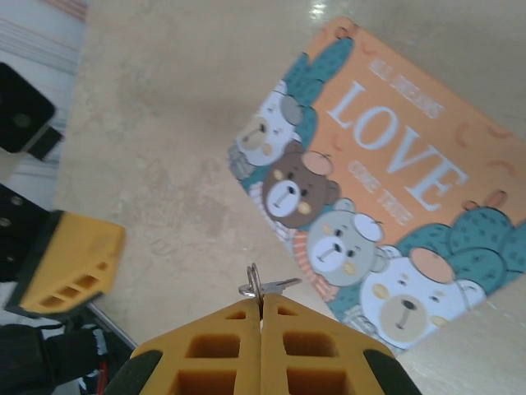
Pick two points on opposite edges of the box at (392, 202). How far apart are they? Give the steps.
Physical size ≈ 17.4 cm
Edges: (262, 104), (503, 286)
Size in pixels = sqrt((503 - 262)^2 + (286 - 104)^2) = 302 px
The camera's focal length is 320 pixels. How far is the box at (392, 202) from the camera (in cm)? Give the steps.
Depth = focal length * physical size / size in pixels = 320 * 17.4 / 302 = 18.4 cm
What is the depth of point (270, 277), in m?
0.306
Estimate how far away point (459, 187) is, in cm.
15.7
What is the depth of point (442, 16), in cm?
23.3
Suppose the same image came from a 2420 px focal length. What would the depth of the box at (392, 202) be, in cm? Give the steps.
Depth = focal length * physical size / size in pixels = 2420 * 17.4 / 302 = 139.4 cm
